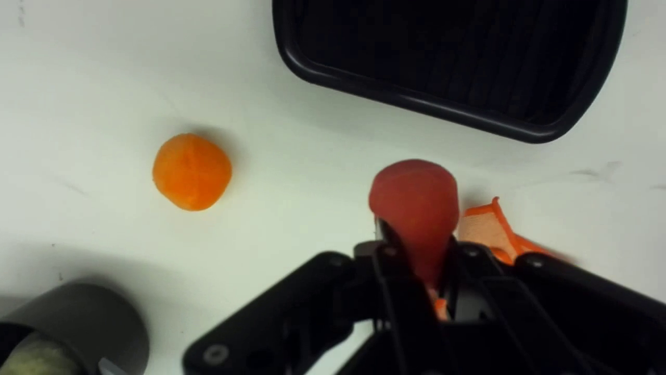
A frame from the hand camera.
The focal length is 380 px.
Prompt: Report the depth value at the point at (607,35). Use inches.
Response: 11.1 inches

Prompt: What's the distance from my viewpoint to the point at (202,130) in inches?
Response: 12.2 inches

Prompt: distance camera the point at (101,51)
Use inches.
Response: 11.7 inches

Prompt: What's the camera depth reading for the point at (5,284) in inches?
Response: 12.8 inches

